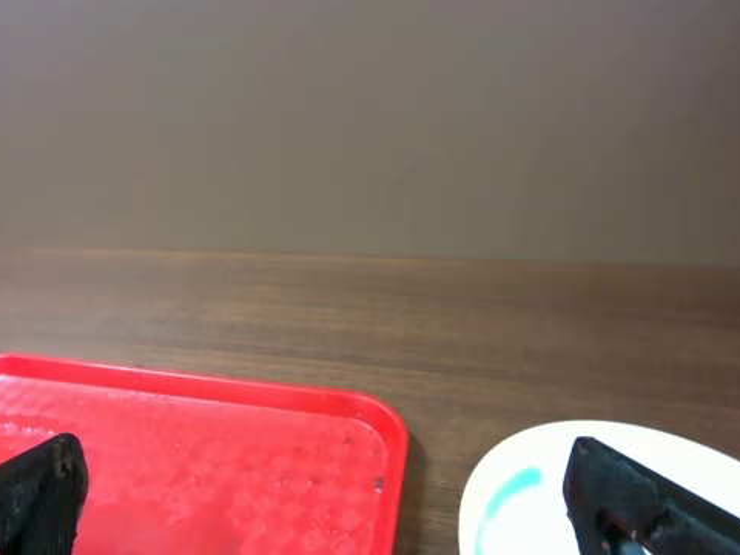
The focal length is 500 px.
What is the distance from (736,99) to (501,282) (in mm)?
283

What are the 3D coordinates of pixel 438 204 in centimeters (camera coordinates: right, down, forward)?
(8.0, -8.7, 60.4)

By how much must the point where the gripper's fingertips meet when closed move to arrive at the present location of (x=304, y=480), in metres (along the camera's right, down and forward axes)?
(-0.033, 0.095, 0.222)

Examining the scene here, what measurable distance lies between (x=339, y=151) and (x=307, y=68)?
9.9 centimetres

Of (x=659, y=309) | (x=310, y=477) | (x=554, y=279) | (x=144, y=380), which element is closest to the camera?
(x=310, y=477)

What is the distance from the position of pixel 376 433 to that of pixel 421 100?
0.370 meters

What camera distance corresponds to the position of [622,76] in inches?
20.55

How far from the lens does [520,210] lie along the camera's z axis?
59.4 cm

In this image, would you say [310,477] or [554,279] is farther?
[554,279]

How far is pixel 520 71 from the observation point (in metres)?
0.532

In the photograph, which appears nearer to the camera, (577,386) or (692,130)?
(577,386)

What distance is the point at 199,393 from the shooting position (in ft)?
1.273

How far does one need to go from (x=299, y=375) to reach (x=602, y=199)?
390 mm

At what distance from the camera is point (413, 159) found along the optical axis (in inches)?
23.04

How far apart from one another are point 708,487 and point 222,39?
588mm

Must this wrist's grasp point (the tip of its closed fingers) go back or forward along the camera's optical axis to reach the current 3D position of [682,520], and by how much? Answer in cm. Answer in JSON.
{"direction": "back", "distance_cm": 2.5}

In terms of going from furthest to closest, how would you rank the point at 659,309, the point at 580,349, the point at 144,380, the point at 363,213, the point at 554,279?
the point at 363,213, the point at 554,279, the point at 659,309, the point at 580,349, the point at 144,380

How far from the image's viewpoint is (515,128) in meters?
0.556

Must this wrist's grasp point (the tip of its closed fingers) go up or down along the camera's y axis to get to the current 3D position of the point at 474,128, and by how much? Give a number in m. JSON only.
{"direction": "up", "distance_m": 0.198}

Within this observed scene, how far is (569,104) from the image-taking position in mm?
539

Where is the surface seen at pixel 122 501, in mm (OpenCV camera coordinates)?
(-155, 141, 299)

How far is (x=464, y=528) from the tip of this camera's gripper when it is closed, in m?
0.204

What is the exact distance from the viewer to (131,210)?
2.189ft

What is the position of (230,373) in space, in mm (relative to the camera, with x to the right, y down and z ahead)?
(-121, 83, 423)

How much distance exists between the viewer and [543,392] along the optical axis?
39.7 centimetres

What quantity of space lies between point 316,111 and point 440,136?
0.144 m
